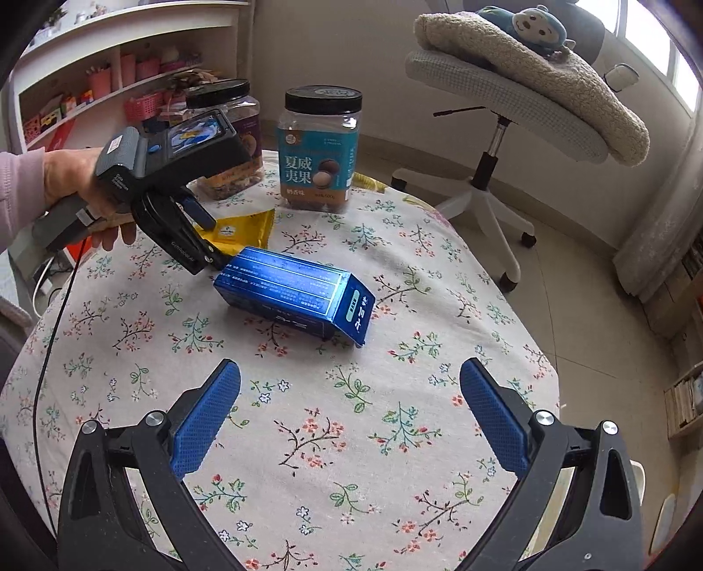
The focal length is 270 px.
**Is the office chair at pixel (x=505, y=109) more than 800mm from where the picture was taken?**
No

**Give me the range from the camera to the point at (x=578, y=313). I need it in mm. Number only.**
677

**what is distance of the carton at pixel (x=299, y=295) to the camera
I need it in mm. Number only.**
217

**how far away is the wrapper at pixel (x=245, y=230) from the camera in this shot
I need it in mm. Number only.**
289

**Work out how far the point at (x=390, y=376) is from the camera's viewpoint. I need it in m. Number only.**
0.221

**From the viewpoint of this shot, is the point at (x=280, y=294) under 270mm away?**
Yes

